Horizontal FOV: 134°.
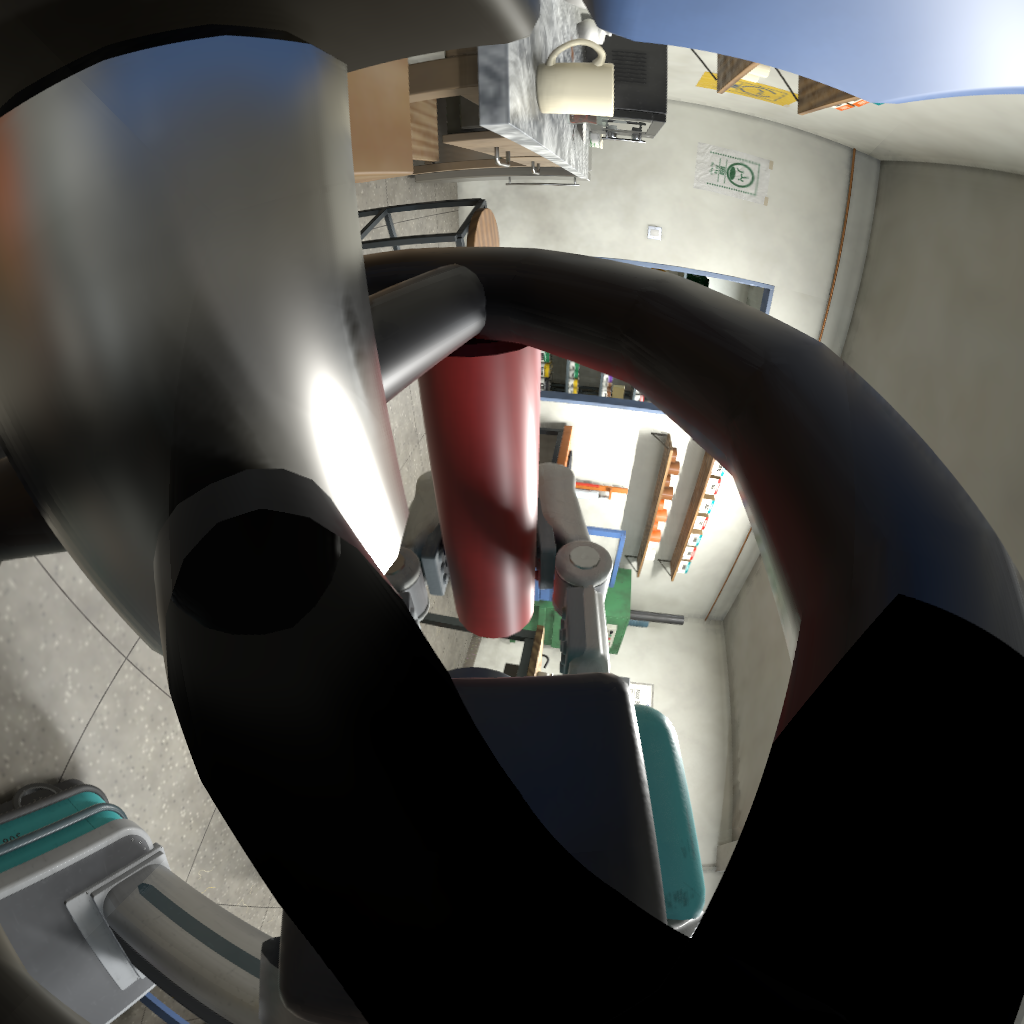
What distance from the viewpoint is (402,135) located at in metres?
0.144

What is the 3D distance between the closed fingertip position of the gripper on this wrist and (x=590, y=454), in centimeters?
337.4

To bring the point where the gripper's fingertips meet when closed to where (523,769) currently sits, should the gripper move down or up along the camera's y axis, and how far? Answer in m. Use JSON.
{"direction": "down", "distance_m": 0.022}

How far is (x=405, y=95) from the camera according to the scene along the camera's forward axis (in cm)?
13.3

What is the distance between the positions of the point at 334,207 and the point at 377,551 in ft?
0.076

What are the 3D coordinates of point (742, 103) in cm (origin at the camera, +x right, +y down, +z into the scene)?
(121.9, -216.0, 134.4)

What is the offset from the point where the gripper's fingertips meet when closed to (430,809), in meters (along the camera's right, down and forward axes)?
(0.002, 0.015, -0.103)

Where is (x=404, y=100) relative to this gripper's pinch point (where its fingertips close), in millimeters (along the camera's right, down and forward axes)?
(-44, -191, 14)

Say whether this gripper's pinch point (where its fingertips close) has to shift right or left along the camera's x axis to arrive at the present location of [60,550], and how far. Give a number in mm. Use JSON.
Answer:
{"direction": "left", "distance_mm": 40}

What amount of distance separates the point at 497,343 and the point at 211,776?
0.205ft

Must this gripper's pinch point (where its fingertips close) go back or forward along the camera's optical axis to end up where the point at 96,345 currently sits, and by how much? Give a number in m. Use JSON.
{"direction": "back", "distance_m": 0.109}

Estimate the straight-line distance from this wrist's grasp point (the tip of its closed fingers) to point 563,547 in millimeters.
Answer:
29

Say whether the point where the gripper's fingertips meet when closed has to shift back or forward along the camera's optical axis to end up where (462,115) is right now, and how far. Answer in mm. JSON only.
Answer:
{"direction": "forward", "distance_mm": 399}

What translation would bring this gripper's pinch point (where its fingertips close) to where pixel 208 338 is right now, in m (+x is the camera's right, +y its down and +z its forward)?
(-0.007, -0.007, -0.105)

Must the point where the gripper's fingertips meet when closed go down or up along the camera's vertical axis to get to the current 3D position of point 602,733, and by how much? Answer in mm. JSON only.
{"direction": "down", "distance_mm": 20}

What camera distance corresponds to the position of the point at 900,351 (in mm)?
1649

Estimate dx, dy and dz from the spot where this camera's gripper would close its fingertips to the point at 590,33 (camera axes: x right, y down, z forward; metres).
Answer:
(0.213, -1.262, 0.514)

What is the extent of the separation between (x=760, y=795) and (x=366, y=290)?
37 millimetres

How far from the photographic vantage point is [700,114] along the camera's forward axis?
160.8 cm

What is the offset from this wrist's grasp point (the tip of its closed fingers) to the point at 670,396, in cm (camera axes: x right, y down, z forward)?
(2.2, -1.1, -7.9)
